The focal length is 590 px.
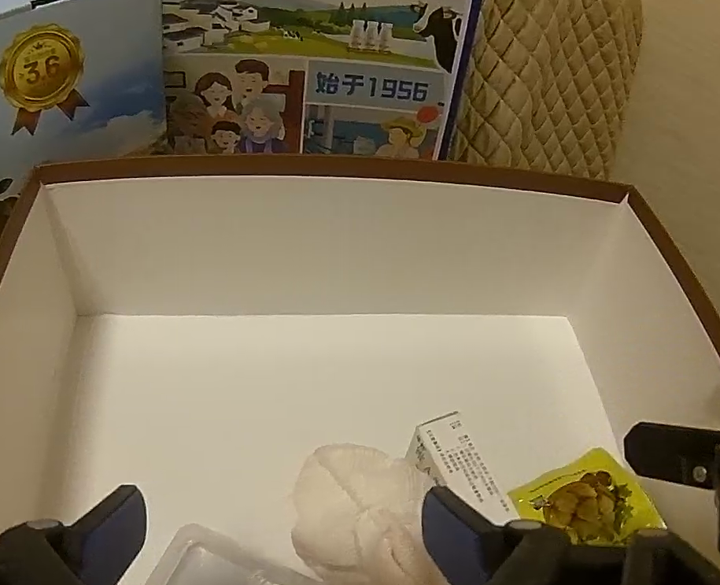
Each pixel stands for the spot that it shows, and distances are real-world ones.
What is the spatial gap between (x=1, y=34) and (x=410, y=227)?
0.24 meters

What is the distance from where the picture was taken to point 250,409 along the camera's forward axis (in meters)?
0.32

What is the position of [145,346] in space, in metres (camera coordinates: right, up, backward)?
(-0.129, -0.031, -0.338)

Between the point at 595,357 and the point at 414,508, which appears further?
the point at 595,357

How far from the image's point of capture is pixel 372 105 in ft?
1.29

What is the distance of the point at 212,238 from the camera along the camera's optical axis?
1.048ft

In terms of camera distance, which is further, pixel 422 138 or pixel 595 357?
pixel 422 138

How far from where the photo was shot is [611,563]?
0.274ft

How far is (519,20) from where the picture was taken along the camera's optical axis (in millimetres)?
541

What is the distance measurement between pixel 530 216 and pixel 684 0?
57.4 cm

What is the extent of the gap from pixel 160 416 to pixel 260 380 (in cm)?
6.2

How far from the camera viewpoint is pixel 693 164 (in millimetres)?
721

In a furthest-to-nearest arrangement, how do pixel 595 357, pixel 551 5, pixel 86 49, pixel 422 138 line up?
pixel 551 5, pixel 422 138, pixel 595 357, pixel 86 49

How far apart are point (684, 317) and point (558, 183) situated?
0.10 m

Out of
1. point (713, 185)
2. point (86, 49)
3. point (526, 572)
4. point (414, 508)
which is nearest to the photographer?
point (526, 572)

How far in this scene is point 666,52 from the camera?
2.261ft

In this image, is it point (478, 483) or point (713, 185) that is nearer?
point (478, 483)

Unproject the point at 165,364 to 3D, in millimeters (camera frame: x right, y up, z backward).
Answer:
(-114, -41, -332)

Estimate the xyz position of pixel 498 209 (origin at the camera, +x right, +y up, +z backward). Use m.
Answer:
(0.080, 0.048, -0.330)

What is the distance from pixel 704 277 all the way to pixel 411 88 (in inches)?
23.99

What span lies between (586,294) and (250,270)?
22.2 centimetres

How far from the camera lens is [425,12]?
1.139 ft

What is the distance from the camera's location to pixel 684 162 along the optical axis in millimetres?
733
